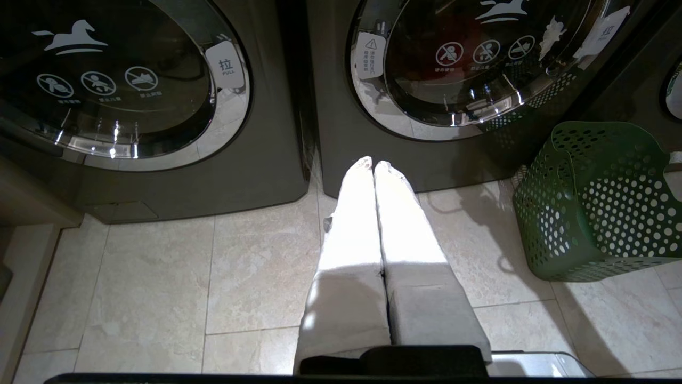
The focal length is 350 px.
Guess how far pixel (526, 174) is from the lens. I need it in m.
1.038
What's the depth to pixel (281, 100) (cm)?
76.7
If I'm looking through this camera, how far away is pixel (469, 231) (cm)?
108.9
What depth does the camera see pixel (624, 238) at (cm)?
92.8
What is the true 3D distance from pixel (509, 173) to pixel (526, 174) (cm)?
10.0
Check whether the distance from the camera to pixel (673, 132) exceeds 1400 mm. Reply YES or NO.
NO
